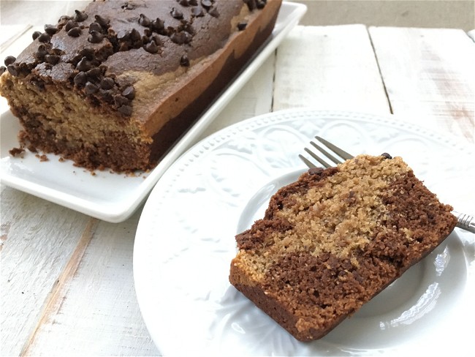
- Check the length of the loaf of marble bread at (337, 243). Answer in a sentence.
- The span of the loaf of marble bread at (337, 243) along its longest direction is 90 millimeters.
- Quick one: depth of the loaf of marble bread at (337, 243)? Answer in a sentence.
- The loaf of marble bread at (337, 243) is at a depth of 302 millimeters.
